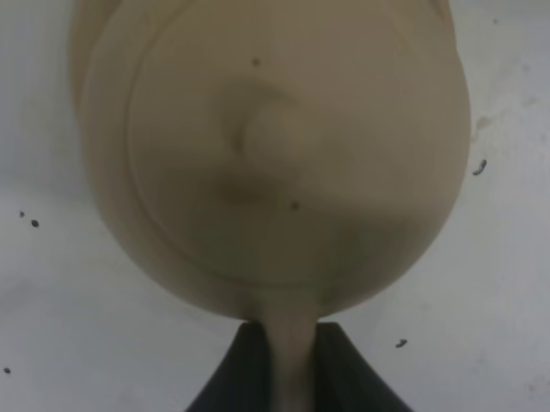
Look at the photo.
If you stretched a string from the point at (x=363, y=148) straight to the point at (x=33, y=162), how long would it be?
They're about 4.9 inches apart.
Please identify which of the point at (x=33, y=162) and the point at (x=214, y=211) is nearest the camera.
I'd say the point at (x=214, y=211).
Where along the depth axis is the point at (x=296, y=229), counting from the camera?
Somewhere near 5.6 inches.
